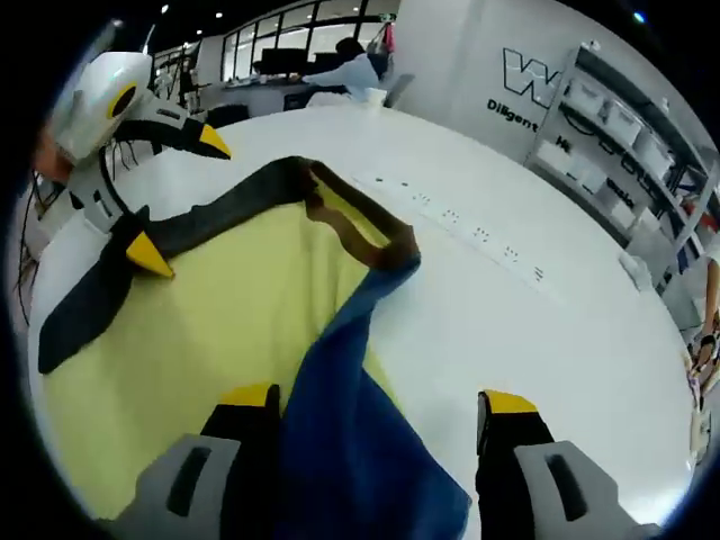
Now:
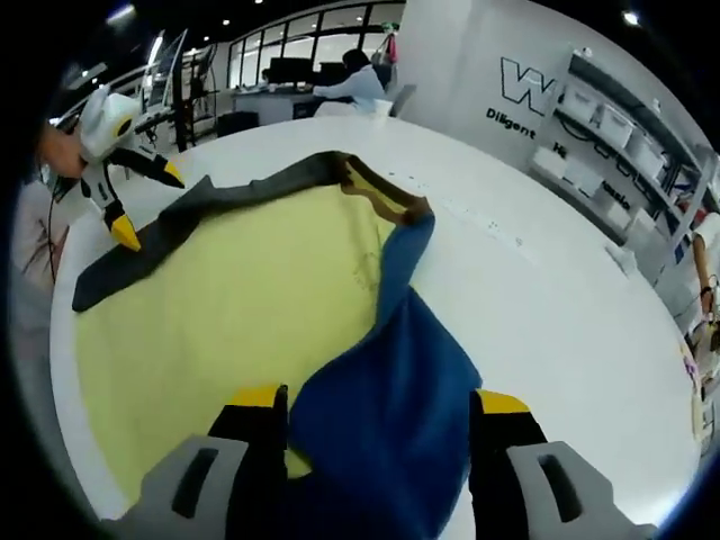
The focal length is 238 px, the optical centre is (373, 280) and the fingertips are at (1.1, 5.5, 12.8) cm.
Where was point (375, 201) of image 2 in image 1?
[343, 231]
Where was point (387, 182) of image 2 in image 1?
[366, 199]
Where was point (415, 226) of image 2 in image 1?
[393, 273]
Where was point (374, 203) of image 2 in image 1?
[341, 234]
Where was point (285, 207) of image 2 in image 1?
[232, 239]
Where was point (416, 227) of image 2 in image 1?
[394, 276]
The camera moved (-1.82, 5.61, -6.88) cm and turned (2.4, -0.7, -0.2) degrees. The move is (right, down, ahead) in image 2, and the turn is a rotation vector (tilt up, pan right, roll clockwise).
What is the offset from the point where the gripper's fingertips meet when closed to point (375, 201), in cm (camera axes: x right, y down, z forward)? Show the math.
In image 1: (343, 231)
Lens distortion: small
With the camera's turn undone = (343, 231) rotated by (-2.4, 0.7, 0.2) degrees = (346, 241)
Parallax in y = 241 − 201 = 40 px
Pixels from centre = 241 − 280 = -39 px
Depth = (focal length × move down − pixels from centre × move ahead) / parallax = (238 × 5.61 − (-39) × (-6.88)) / 40 = (1335.18 − 268.32) / 40 = 1066.86 / 40 = 26.7 cm
Right of the camera ≈ 0.2 cm
Down from the camera ≈ -9.2 cm
Offset = (right, down, depth) − fingertips = (0.2, -9.2, 26.7) − (1.1, 5.5, 12.8) = (-0.9, -14.7, 13.9) cm
Would closing now pinch that exact spot? no
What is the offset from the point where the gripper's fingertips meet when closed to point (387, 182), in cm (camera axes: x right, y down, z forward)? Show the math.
In image 1: (366, 199)
Lens distortion: too large to triangulate
Depth by eye ≈ 26.9 cm
Right of the camera ≈ 1.7 cm
Down from the camera ≈ -11.8 cm
Offset = (right, down, depth) − fingertips = (1.7, -11.8, 26.9) − (1.1, 5.5, 12.8) = (0.6, -17.3, 14.1) cm
Would closing now pinch that exact spot? no
